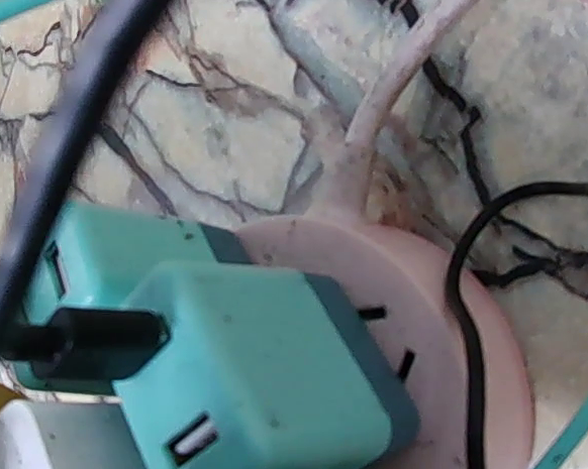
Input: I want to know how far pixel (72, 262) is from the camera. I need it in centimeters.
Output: 12.1 cm.
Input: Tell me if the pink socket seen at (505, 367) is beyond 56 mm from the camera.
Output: Yes.
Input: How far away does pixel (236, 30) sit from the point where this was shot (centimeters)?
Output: 20.8 cm.
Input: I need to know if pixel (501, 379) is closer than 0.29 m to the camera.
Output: Yes.
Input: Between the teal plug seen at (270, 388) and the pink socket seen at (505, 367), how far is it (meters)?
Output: 0.056 m.
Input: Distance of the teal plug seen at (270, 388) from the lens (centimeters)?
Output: 10.0 cm.
